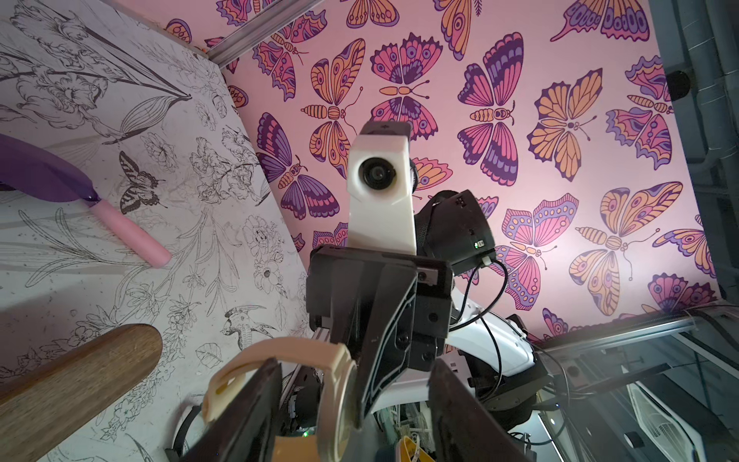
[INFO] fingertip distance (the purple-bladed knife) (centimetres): 36
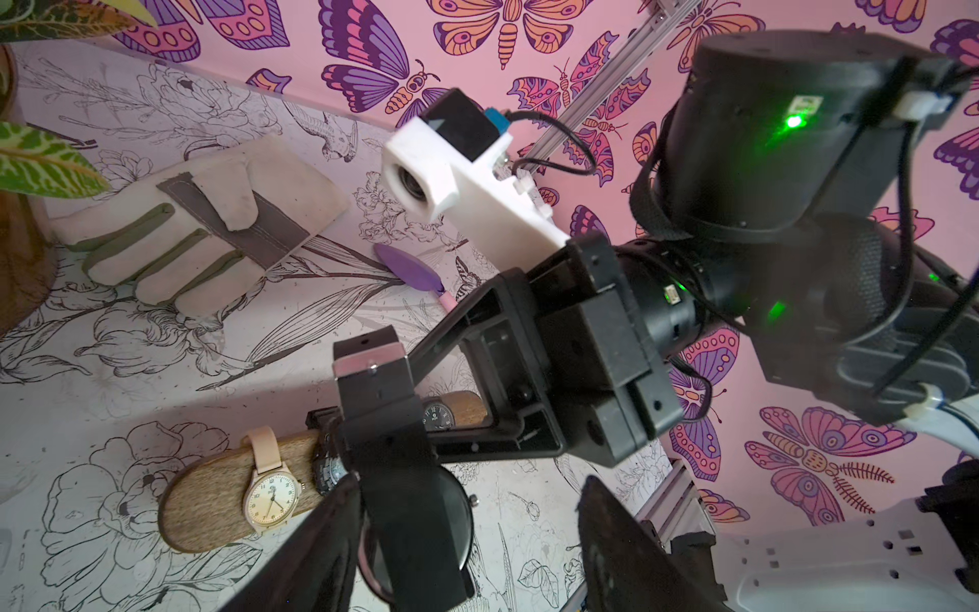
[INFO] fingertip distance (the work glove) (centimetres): 38
